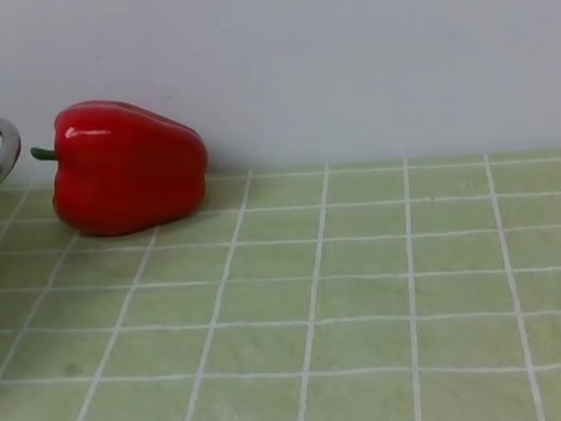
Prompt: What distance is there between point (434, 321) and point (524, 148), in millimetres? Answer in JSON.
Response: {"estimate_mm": 190}

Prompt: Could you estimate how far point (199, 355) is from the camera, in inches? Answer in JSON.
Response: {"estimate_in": 17.1}

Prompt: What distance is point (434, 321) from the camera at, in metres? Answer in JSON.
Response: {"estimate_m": 0.438}

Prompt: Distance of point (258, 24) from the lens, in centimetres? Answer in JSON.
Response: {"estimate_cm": 56.0}

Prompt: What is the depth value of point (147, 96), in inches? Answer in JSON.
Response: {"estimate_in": 23.1}

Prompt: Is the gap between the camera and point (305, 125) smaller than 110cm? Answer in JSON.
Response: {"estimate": true}

